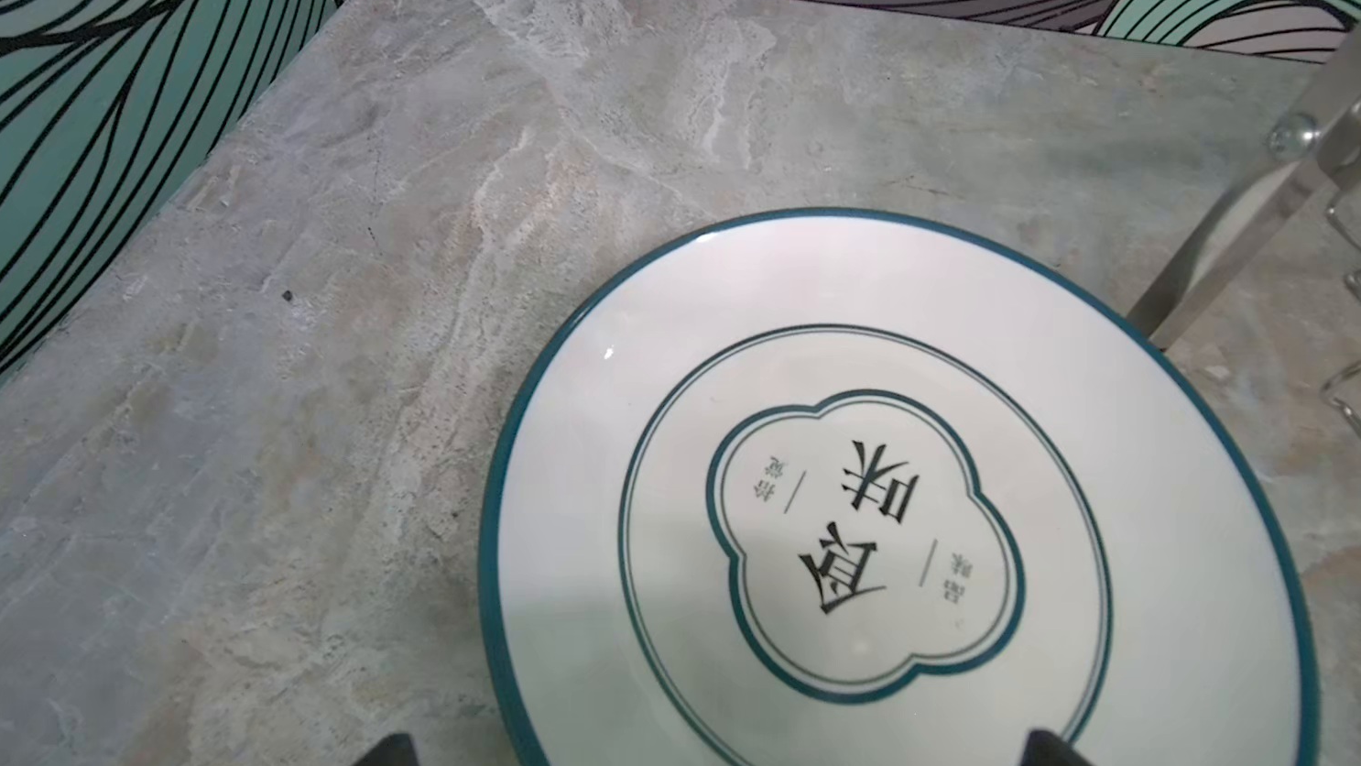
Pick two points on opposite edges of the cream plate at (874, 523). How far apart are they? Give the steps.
Real size: about 19.5 cm
Opposite edges: (481, 575), (1292, 570)
Apparent size = sqrt((1292 - 481)^2 + (575 - 570)^2) = 811 px
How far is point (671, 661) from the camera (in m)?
0.150
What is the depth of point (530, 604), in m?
0.143
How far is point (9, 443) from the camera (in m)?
0.181
